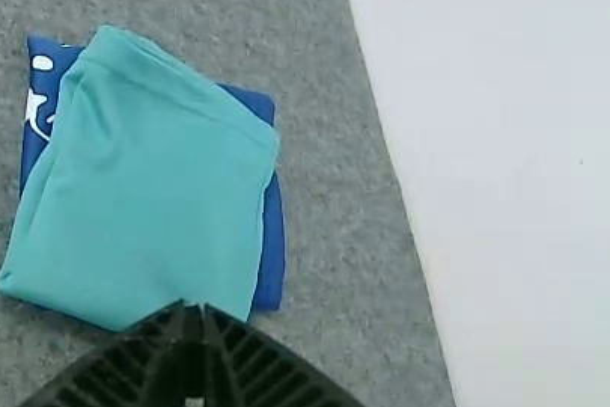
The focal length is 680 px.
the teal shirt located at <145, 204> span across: 14.0cm
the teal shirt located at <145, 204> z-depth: 38.1cm
